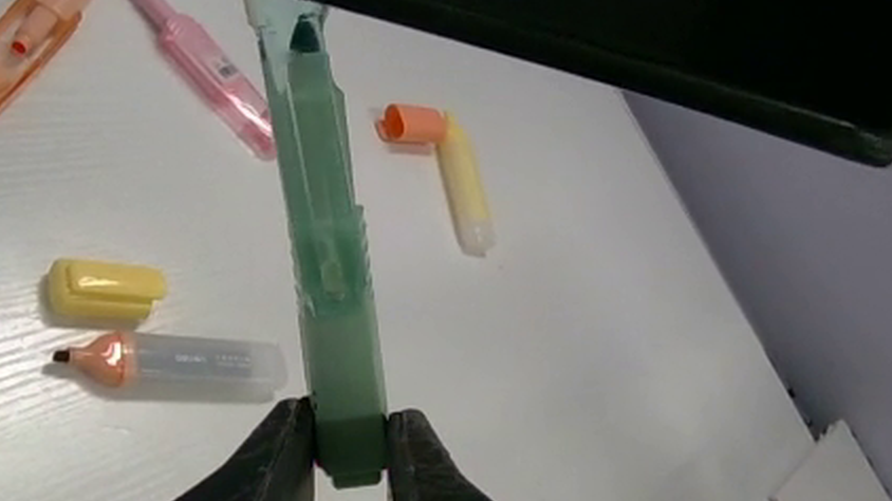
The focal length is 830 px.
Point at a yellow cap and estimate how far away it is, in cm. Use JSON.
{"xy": [104, 290], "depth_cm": 33.3}
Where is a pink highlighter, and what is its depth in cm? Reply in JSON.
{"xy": [203, 66], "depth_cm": 42.7}
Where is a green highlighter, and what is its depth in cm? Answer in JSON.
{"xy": [332, 277], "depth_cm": 13.0}
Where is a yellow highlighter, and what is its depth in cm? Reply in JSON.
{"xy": [447, 172], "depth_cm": 53.0}
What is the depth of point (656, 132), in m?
0.796
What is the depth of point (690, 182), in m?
0.786
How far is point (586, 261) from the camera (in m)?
0.599
